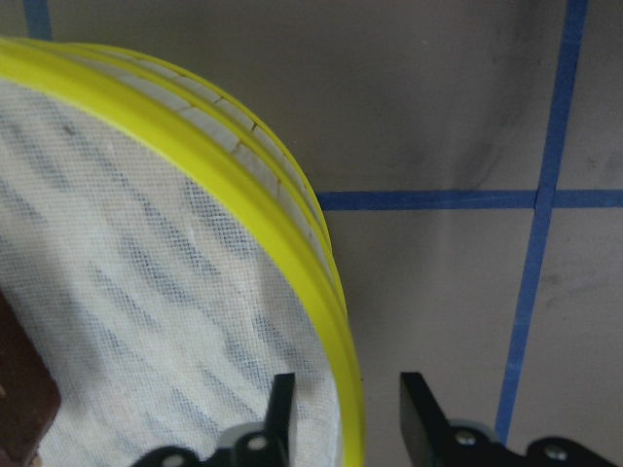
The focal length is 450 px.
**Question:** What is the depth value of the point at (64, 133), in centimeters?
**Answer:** approximately 17.0 cm

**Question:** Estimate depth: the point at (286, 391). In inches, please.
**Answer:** approximately 5.6 in

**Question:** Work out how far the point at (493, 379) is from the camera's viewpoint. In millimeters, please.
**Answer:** approximately 271 mm

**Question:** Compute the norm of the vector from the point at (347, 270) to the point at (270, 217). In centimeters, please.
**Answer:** approximately 13.5 cm

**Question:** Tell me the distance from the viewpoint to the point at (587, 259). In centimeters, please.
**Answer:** approximately 24.9 cm

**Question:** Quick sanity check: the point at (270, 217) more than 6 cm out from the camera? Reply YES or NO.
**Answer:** YES

